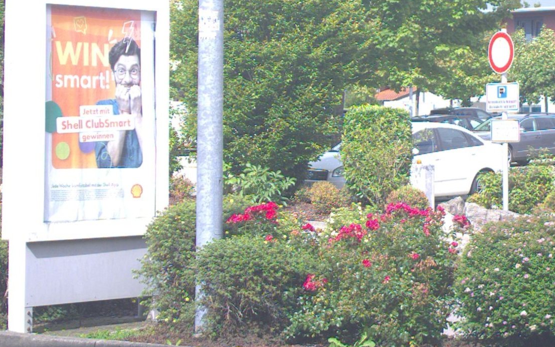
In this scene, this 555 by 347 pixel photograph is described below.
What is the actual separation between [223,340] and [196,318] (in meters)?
1.13

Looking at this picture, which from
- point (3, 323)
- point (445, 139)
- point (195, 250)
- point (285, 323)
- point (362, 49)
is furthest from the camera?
point (362, 49)

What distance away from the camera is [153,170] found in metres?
13.8

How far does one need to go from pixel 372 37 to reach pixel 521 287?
17412 millimetres

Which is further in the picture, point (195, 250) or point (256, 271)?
point (195, 250)

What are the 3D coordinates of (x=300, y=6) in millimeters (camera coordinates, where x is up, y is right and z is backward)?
(2535, 361, -26347)

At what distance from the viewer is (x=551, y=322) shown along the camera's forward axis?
10156 millimetres

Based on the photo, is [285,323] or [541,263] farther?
[285,323]

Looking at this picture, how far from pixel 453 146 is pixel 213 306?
59.8ft

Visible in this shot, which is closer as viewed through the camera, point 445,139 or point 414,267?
point 414,267

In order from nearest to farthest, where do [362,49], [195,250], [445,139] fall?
[195,250] → [445,139] → [362,49]

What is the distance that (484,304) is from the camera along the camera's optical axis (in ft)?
34.5

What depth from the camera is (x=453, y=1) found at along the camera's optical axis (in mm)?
30295

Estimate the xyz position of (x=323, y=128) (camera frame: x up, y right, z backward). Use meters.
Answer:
(0.69, 0.71, -26.69)

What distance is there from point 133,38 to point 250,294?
2886mm

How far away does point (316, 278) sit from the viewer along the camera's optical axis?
11713 millimetres

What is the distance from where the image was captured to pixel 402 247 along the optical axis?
11.1 metres

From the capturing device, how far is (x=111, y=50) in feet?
44.5

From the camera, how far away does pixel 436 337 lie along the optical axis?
1071 centimetres

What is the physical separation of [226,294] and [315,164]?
52.7ft

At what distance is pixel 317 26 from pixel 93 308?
12.6 metres

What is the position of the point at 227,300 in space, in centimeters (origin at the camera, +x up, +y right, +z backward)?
(-86, -34, -1181)

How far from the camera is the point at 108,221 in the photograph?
13536 millimetres
